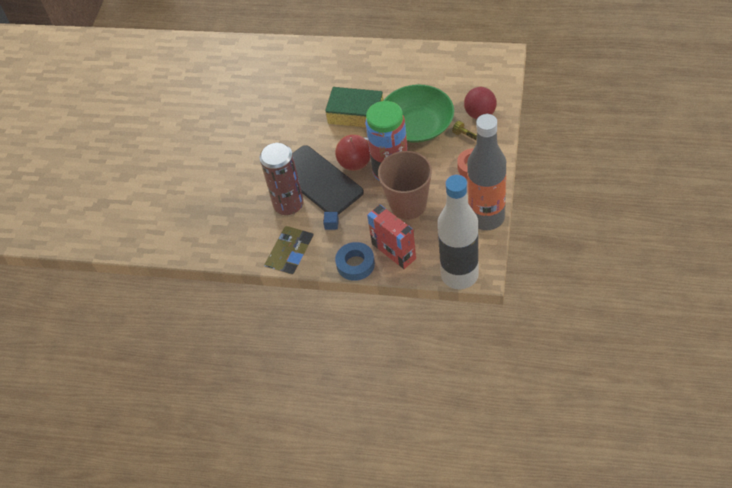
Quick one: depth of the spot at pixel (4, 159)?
186 centimeters

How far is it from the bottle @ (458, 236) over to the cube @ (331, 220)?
27 centimeters

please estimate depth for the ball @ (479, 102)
176 centimeters

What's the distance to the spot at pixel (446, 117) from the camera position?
179 centimeters

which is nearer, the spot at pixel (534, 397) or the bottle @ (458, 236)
The bottle @ (458, 236)

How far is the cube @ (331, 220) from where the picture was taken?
168 centimeters

